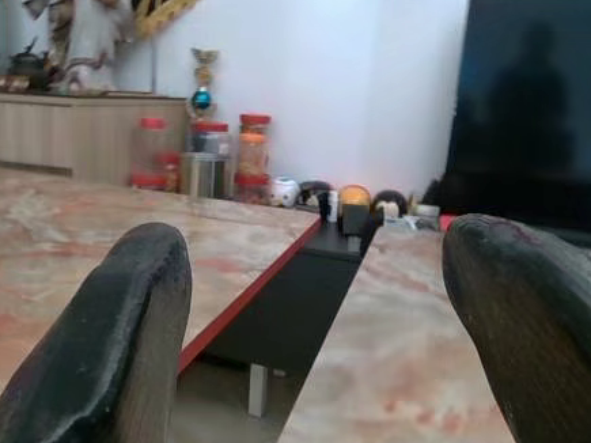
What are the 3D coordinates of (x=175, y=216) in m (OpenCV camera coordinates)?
(-0.193, -0.008, 0.875)

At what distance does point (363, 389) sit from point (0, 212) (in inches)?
26.01

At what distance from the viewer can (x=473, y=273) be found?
95mm

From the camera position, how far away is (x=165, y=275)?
0.080 m

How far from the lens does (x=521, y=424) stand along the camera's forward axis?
82mm

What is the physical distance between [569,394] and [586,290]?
0.013 metres

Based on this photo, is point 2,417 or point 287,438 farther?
point 287,438

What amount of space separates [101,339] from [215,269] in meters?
0.592

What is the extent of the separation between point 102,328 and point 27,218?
0.833 m

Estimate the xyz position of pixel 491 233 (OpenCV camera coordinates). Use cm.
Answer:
(3.2, 0.2, 9.3)

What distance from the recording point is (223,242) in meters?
0.765

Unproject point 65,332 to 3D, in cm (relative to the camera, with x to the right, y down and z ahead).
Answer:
(-2.7, 1.3, 6.4)

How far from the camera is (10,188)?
986mm

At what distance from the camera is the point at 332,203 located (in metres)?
1.598

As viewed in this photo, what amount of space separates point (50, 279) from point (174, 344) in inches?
21.25

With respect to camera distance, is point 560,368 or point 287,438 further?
point 287,438

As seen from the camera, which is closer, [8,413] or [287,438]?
[8,413]

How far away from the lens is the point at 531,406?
79mm

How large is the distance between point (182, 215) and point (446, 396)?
57.5 centimetres

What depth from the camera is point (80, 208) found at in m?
0.884

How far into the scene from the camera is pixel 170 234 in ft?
0.303
